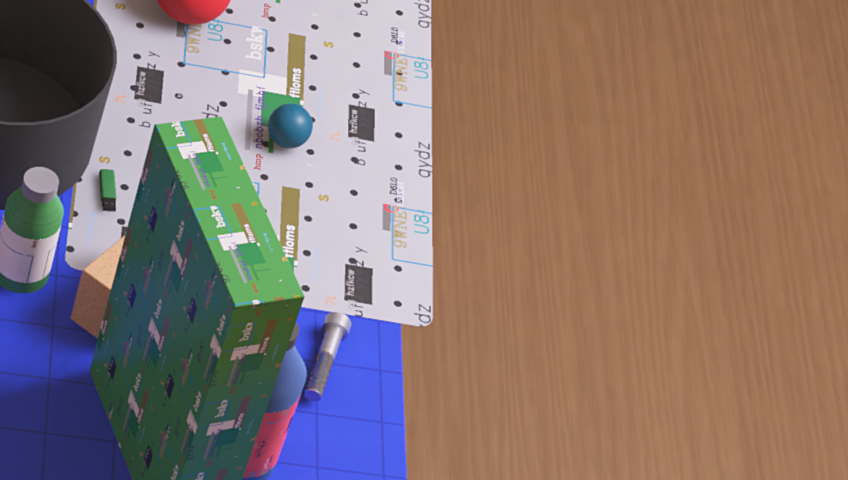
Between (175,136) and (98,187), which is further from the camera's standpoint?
(98,187)

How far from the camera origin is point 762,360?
3840 mm

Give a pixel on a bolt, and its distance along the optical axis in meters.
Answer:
(327,353), 2.483 meters

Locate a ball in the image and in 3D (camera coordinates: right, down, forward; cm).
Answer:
[290,125], at (-12.5, -10.7, 263.5)

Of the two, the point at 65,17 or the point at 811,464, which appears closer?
the point at 65,17

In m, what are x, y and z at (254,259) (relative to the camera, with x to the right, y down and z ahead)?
(-0.129, 0.015, 2.135)

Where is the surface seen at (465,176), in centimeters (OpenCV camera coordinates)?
(5.8, -8.9, 393.1)

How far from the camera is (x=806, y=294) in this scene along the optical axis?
155.39 inches

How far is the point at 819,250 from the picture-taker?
4.013 m

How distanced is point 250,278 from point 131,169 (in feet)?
1.655

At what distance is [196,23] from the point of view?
8.934ft

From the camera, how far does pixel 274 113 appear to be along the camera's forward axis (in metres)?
2.645

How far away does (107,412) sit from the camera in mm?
2398

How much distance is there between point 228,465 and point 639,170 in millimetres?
1844

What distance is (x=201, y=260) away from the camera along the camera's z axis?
2.150 metres

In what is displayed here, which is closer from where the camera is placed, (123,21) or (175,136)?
(175,136)

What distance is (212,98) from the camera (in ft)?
8.808

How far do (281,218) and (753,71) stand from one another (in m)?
1.763

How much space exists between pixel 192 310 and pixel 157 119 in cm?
50.1
